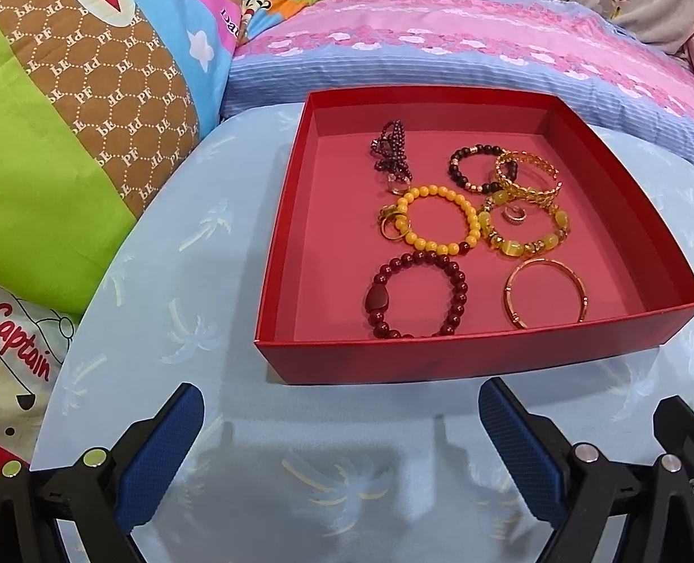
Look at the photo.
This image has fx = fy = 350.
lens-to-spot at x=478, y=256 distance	20.8 centimeters
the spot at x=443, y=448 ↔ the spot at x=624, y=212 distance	20.6 centimeters
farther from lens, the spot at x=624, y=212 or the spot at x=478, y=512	The spot at x=624, y=212
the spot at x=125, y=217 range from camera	26.1 centimeters
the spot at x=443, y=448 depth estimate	14.6 centimeters
